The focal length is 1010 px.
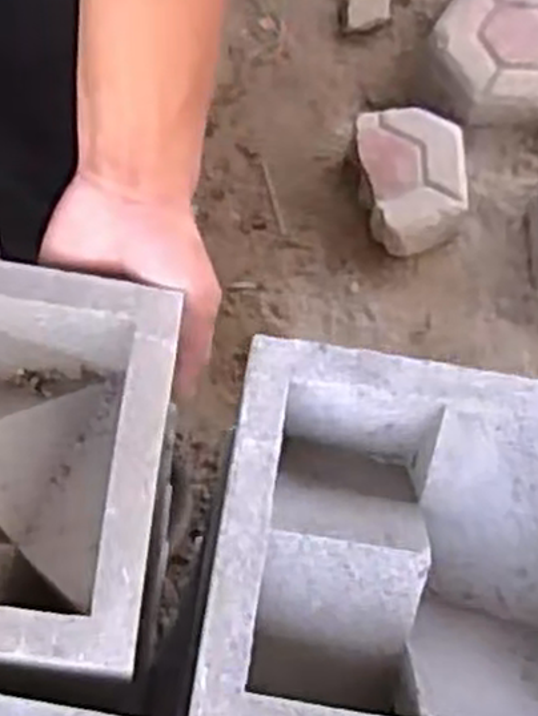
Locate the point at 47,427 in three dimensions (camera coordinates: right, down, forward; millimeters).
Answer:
(-114, 37, 515)

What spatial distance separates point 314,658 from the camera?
0.470 meters

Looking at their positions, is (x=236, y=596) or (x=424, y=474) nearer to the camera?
(x=236, y=596)

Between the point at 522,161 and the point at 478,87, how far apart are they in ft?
0.341

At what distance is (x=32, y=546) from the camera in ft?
1.586

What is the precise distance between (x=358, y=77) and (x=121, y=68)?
94.5 centimetres

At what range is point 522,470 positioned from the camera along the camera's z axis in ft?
1.674

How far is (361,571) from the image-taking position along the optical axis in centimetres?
46.8

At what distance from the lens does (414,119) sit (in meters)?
1.291

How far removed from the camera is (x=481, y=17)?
1374mm

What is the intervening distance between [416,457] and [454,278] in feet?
2.409

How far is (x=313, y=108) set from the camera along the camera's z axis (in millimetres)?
1360

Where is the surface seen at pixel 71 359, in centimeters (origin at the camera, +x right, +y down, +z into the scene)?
(-10.7, 0.2, 54.8)

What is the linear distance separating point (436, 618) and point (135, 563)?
149 millimetres

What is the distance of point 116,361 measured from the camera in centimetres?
53.6

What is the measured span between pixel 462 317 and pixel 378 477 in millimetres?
715

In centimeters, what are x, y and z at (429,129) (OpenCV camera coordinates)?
(18.8, -26.2, 127.7)

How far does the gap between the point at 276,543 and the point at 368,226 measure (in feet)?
2.790

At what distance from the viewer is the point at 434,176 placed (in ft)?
4.118
